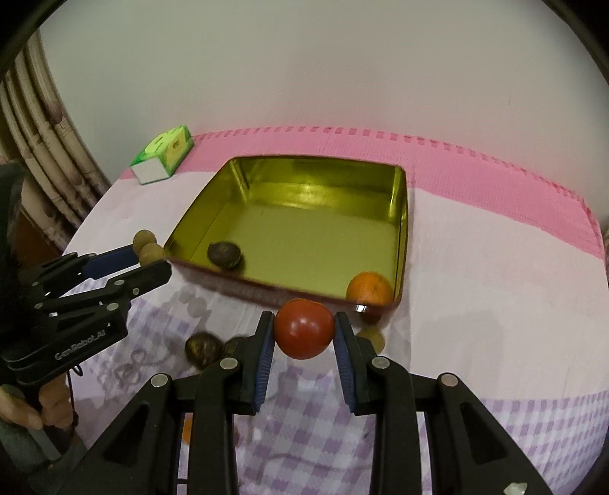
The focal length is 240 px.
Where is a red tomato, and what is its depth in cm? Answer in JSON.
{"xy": [303, 327], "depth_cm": 10.6}
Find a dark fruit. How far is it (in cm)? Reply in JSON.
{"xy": [225, 255], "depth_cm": 23.8}
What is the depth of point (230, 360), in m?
0.080
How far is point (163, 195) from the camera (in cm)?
37.1
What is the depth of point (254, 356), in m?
0.084
